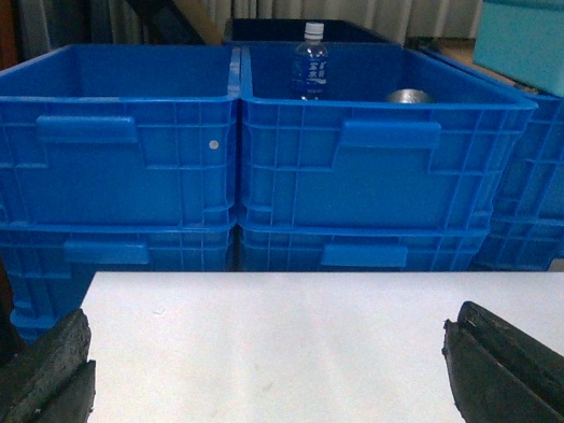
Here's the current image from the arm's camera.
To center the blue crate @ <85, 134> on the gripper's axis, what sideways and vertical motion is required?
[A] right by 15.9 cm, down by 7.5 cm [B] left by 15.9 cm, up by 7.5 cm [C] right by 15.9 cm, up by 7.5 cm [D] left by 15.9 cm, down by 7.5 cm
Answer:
D
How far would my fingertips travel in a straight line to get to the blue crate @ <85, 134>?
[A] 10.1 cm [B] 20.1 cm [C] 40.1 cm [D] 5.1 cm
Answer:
C
